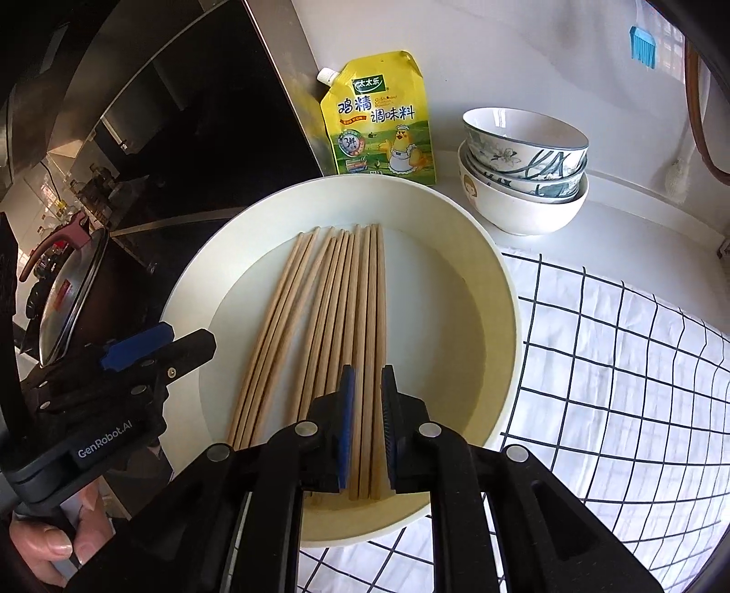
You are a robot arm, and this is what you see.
[INFO] the surface at (317,93)/the surface at (318,487) farther from lens: surface at (317,93)
[INFO] the surface at (380,137)/the surface at (332,324) farther from lens: surface at (380,137)
[INFO] the surface at (372,101)/the surface at (564,190) farther from lens: surface at (372,101)
